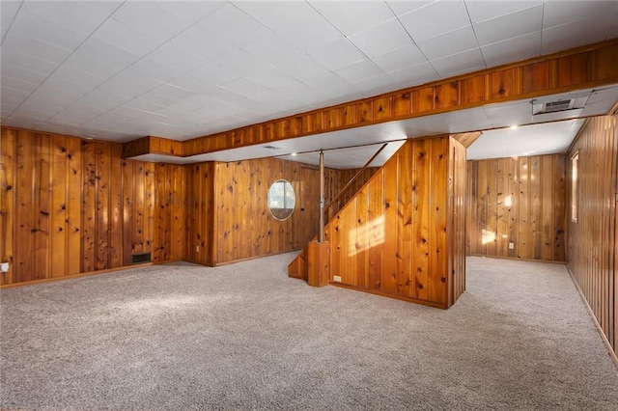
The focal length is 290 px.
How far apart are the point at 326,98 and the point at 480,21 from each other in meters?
1.55

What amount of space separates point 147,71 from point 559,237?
7.50 meters

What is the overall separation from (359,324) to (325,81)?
238cm

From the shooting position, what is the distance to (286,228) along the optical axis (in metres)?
7.57

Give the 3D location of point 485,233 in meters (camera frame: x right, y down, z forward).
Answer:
(4.02, 0.65, 6.72)

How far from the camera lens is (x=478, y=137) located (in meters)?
4.26

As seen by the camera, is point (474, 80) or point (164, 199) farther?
point (164, 199)

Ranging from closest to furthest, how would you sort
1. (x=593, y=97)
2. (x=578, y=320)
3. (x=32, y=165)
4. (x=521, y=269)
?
(x=593, y=97) → (x=578, y=320) → (x=32, y=165) → (x=521, y=269)

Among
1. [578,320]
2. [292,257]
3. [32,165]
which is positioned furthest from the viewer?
[292,257]

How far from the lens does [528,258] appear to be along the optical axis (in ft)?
20.5

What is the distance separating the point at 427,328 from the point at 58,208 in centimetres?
562

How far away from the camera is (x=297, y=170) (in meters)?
7.90

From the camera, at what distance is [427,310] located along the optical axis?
343 centimetres

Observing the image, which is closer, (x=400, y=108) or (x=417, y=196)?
(x=400, y=108)

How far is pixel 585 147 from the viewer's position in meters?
3.85

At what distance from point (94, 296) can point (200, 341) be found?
2217 millimetres

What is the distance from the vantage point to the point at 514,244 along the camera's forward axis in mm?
6395

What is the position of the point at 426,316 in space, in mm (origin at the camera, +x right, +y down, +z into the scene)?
(1280, 1217, 3215)

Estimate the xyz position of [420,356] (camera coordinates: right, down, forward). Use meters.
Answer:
(0.90, 1.22, 2.37)

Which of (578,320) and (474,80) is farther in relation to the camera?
(578,320)

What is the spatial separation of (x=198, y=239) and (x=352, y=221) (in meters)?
3.44

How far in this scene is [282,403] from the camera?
181cm

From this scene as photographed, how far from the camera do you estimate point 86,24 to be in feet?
5.97
